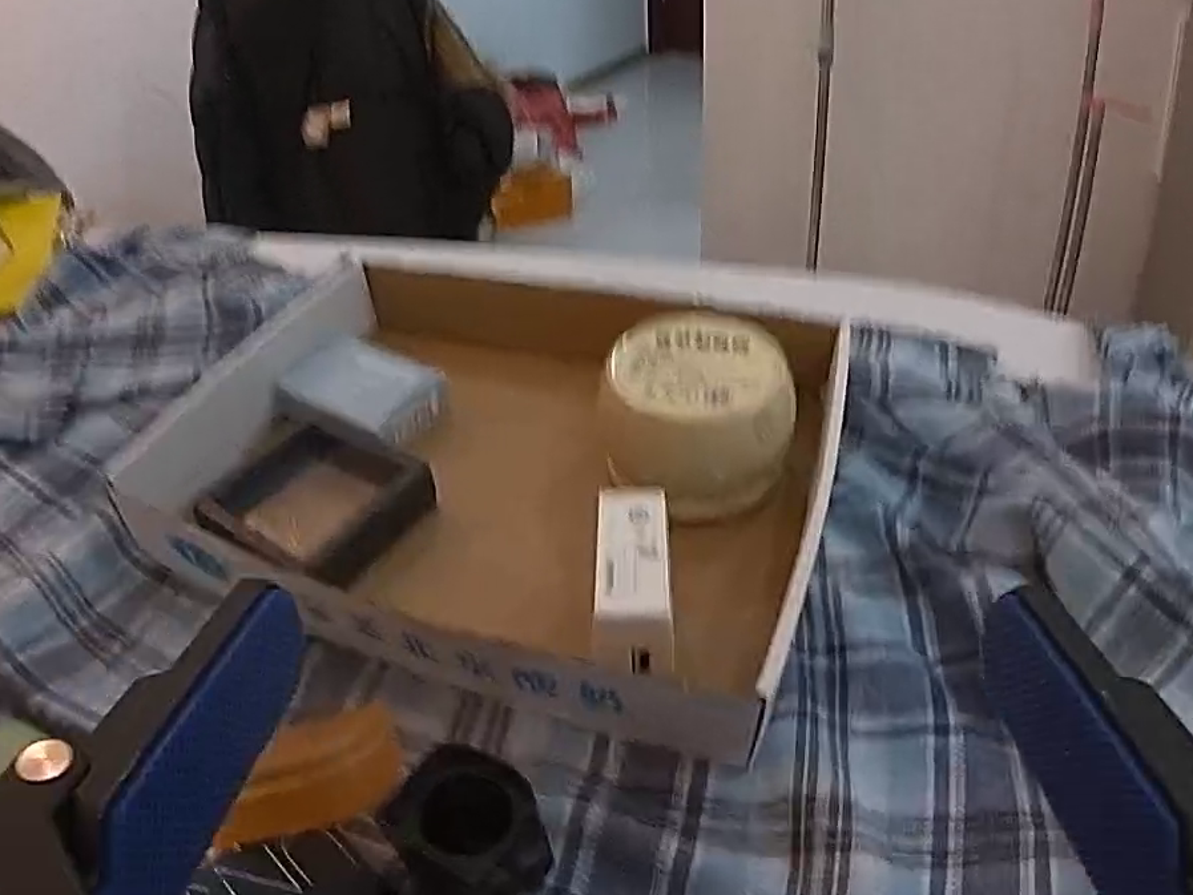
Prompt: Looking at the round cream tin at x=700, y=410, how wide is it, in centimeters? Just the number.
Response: 7.0

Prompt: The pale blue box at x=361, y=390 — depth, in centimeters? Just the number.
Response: 33.4

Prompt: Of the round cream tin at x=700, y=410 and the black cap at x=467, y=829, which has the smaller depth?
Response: black cap

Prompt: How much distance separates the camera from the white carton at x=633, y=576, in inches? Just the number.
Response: 8.6

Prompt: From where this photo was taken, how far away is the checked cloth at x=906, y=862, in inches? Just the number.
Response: 7.0

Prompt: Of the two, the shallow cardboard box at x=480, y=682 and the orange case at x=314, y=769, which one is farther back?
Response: shallow cardboard box

